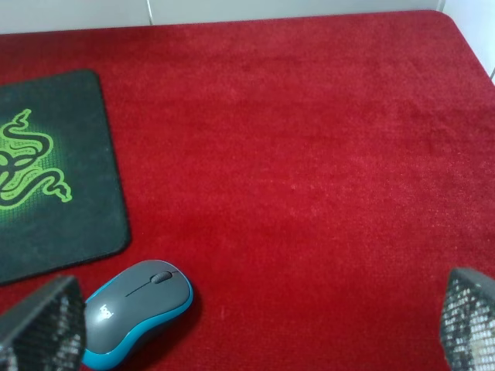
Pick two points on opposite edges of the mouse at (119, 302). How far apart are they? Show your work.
Actual span ≈ 5.0 cm
Opposite edges: (105, 284), (145, 333)
Span in the image = √((145 − 105)² + (333 − 284)²) = 63 px
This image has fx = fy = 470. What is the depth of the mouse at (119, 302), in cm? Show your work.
Distance from the camera = focal length × actual span / span in the image = 470 × 5.0 / 63 = 37.3 cm
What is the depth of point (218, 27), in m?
0.64
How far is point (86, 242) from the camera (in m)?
0.42
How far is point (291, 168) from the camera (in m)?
0.48
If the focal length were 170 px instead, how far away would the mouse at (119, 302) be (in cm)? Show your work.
Distance from the camera = focal length × actual span / span in the image = 170 × 5.0 / 63 = 13.5 cm
